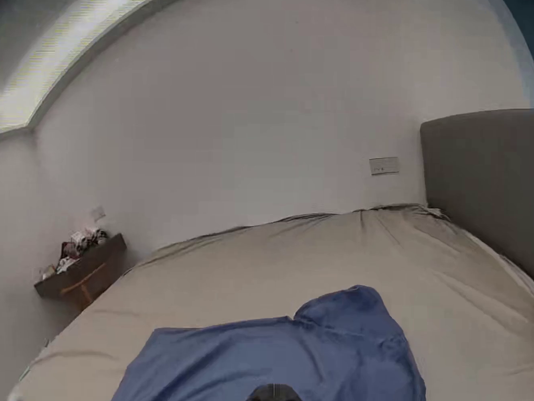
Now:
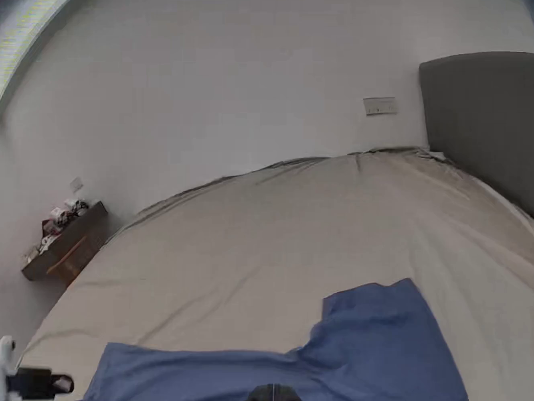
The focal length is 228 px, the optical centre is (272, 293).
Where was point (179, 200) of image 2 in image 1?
[196, 243]
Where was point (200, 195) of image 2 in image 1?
[216, 241]
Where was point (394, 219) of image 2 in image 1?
[388, 274]
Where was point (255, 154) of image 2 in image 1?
[269, 207]
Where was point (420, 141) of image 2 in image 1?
[419, 198]
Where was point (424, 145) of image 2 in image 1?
[422, 202]
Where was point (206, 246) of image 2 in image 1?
[222, 290]
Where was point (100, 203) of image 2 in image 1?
[120, 235]
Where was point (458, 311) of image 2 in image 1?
[436, 352]
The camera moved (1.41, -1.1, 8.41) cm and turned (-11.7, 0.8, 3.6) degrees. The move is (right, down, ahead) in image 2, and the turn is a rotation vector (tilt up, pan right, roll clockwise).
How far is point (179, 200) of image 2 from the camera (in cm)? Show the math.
Match in image 1: (196, 243)
Lens distortion: too large to triangulate
Depth by eye ~ 121.9 cm
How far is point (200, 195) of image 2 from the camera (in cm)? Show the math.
Match in image 1: (216, 241)
Lens distortion: too large to triangulate
Depth by eye ~ 114.5 cm
